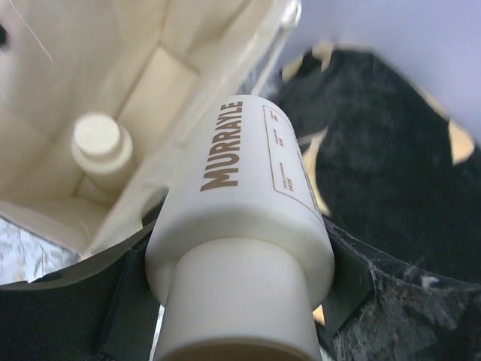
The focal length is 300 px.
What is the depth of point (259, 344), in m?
0.06
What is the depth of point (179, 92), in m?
0.52
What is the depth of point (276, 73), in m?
0.58
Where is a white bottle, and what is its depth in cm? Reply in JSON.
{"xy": [102, 147], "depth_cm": 31.2}
